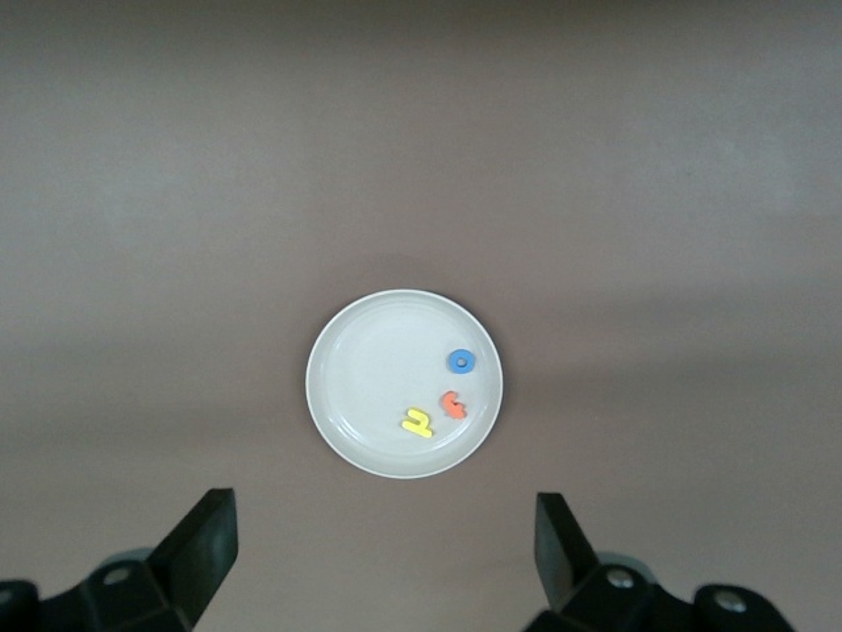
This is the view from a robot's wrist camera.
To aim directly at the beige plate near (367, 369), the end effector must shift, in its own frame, down.
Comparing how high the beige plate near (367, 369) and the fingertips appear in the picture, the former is higher.
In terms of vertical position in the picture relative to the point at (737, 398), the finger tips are further down.
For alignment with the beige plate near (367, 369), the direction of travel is left.
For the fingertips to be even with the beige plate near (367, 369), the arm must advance 36.7 cm.
